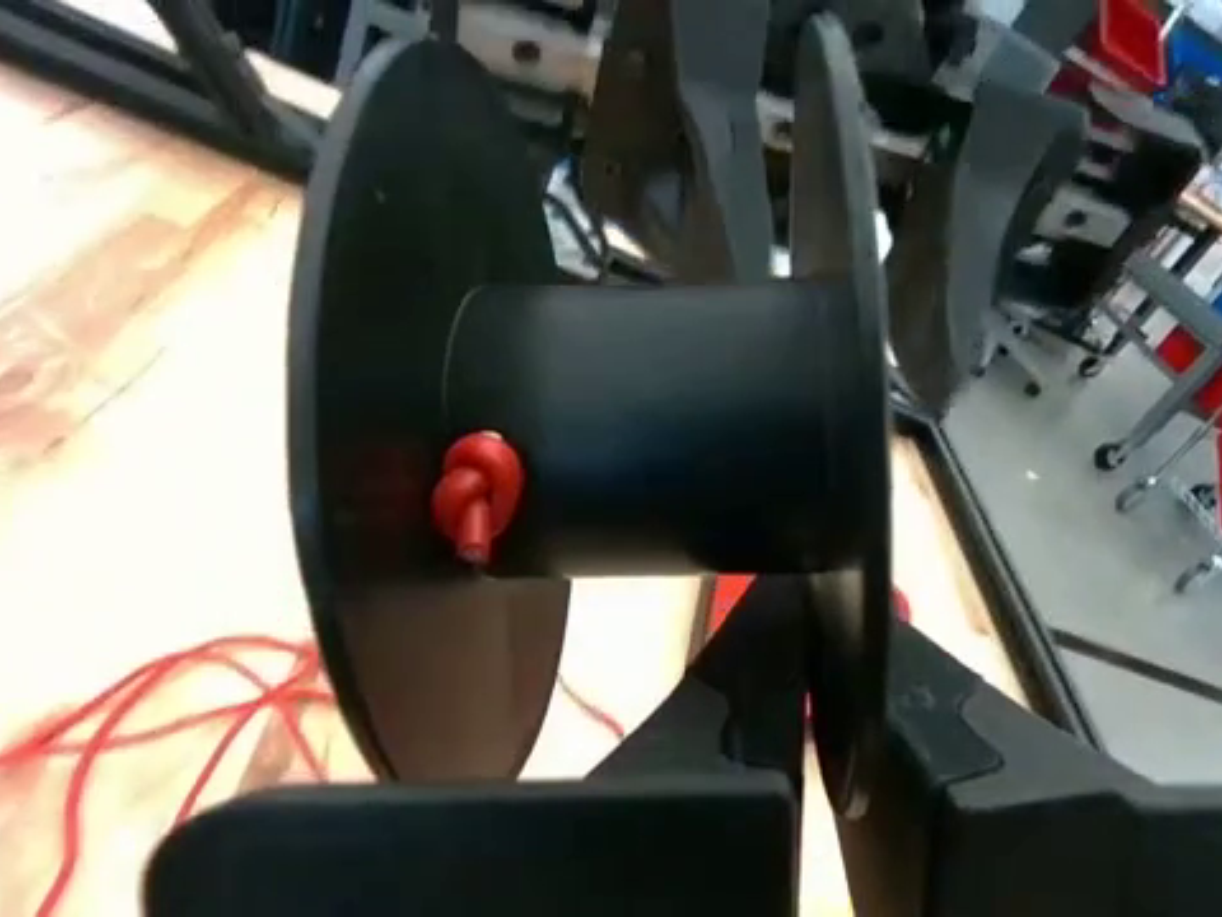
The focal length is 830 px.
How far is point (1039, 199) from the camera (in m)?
0.189
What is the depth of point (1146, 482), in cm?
315.2
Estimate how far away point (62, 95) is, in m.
0.461
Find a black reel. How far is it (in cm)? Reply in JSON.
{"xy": [678, 403], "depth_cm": 8.7}
